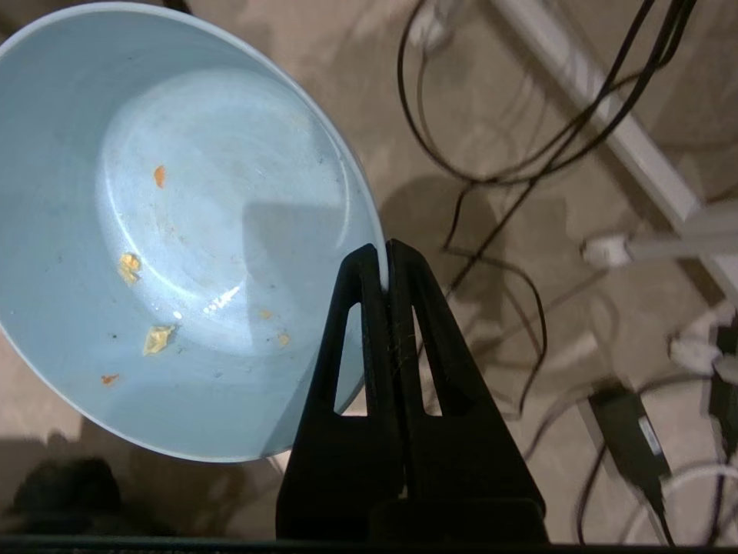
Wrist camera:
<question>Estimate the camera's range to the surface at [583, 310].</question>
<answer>620 millimeters</answer>
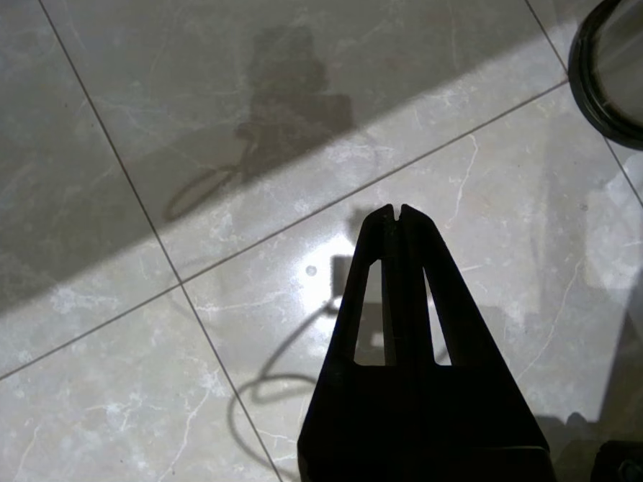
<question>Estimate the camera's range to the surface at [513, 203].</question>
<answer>622 millimeters</answer>
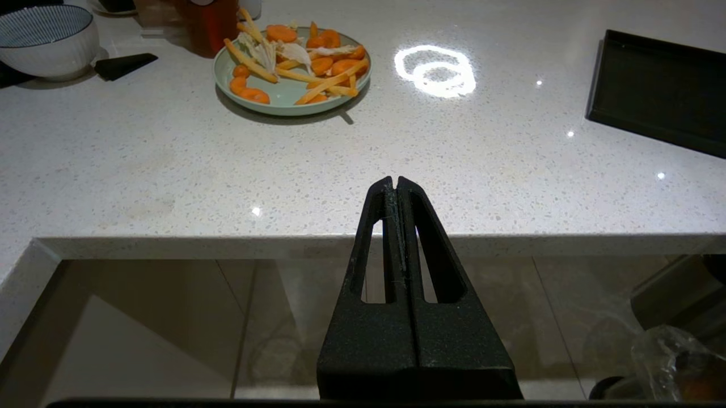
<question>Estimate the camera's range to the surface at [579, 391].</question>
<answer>1049 millimeters</answer>
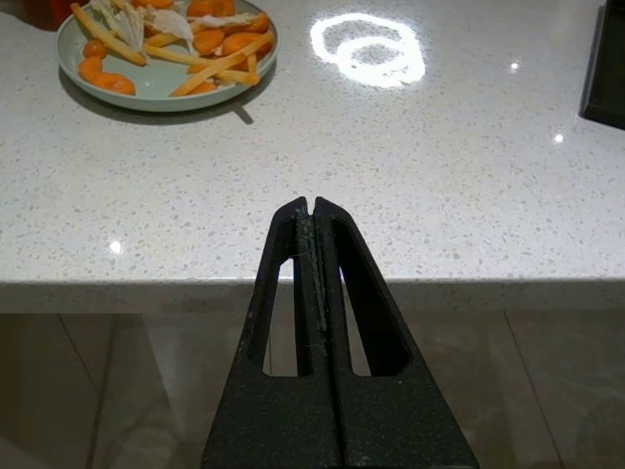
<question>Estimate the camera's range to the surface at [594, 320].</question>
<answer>1397 millimeters</answer>
